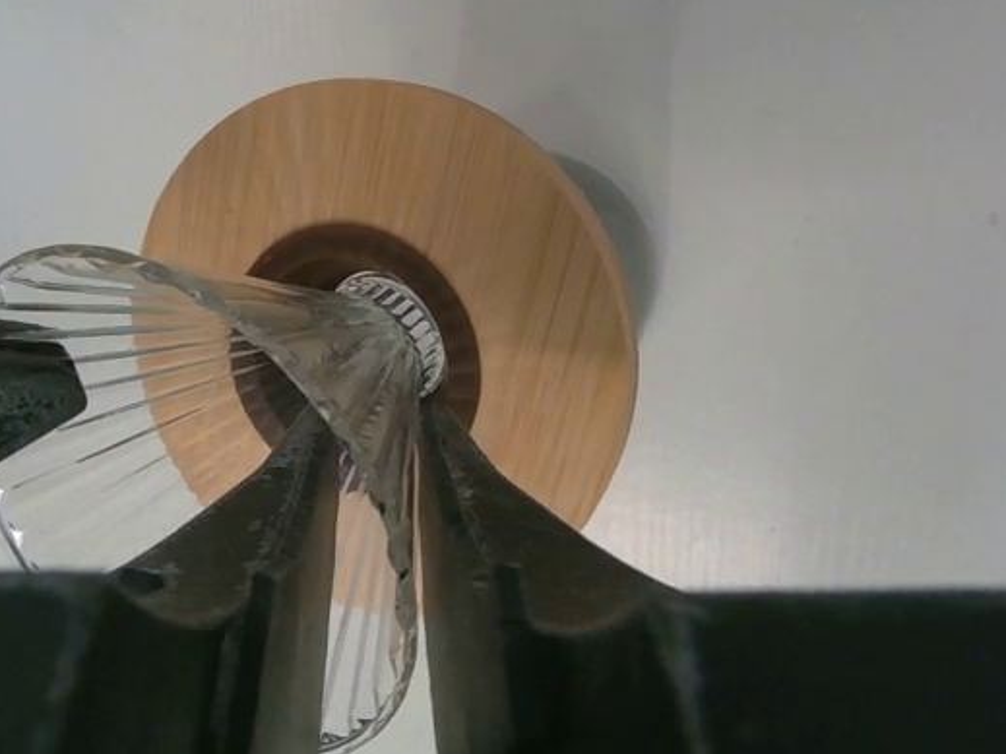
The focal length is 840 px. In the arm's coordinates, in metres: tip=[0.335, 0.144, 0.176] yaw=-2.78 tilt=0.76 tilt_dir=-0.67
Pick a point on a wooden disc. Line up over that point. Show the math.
Wooden disc: at (382, 159)
Where the gripper would land: (378, 415)
Error right in the image ≈ -0.013 m
Error up in the image ≈ 0.042 m
Image right, in the arm's axes = (cos(yaw), sin(yaw)) = (cos(-2.78), sin(-2.78)) = (-0.935, -0.354)
Image up, in the arm's axes = (-sin(yaw), cos(yaw)) = (0.354, -0.935)
Move = error right × image right + error up × image up = -0.013 × (-0.935, -0.354) + 0.042 × (0.354, -0.935) = (0.027, -0.035) m
Goal = tip + move = (0.335, 0.144) + (0.027, -0.035) = (0.362, 0.109) m
Length of the move = √(0.027² + (-0.035)²) = 0.044 m
Lined up before the move (within 0.02 m)? 0.044 ≥ 0.02, so no
